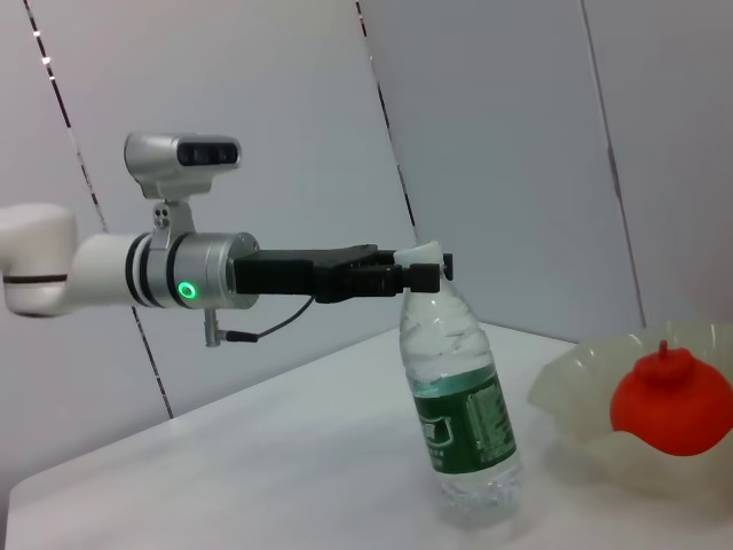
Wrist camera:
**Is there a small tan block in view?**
No

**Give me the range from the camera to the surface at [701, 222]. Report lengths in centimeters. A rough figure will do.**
58 centimeters

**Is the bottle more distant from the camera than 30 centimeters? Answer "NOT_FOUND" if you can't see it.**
Yes

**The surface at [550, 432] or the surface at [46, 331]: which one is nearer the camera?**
The surface at [550, 432]

